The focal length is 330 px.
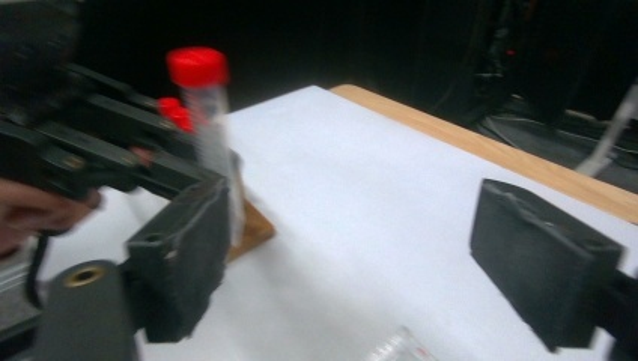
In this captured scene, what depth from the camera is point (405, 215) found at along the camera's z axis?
0.364m

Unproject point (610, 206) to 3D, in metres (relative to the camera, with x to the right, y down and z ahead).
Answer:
(0.354, 0.033, 0.394)

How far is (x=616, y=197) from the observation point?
1.336 ft

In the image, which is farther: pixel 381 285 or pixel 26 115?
pixel 381 285

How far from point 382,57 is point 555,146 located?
966mm

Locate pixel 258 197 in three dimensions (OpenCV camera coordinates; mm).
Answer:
(-73, 21, 396)

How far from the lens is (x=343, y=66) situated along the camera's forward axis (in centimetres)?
167.3

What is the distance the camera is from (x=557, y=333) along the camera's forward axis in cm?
6.4

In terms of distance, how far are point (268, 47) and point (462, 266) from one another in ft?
3.927

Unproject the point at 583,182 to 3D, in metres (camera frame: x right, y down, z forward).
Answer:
(0.352, 0.004, 0.432)

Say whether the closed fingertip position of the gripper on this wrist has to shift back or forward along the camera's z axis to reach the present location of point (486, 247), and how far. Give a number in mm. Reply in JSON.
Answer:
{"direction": "back", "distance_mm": 28}

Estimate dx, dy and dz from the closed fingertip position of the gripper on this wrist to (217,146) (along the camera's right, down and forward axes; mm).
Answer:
(-60, -23, 52)

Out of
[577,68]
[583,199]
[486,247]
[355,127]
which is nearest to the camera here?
[486,247]

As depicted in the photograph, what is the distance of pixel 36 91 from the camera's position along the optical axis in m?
0.165

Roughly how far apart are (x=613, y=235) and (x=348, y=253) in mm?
274

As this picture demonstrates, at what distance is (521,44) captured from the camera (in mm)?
1807

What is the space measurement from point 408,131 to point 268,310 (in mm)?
356

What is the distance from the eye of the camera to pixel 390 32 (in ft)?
5.027

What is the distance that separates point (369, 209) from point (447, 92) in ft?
4.401

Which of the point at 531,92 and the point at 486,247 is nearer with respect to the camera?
the point at 486,247

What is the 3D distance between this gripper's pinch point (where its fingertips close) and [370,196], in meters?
0.286

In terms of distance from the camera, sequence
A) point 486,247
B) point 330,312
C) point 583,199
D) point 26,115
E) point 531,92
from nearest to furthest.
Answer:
1. point 486,247
2. point 26,115
3. point 330,312
4. point 583,199
5. point 531,92

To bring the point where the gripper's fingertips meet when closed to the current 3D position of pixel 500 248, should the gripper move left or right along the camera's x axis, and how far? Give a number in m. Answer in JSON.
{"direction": "right", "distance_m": 0.035}

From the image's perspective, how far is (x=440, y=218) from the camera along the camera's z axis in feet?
1.181

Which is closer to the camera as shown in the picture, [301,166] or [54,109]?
[54,109]

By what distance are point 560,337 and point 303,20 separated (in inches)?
57.91

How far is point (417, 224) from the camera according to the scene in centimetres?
35.3
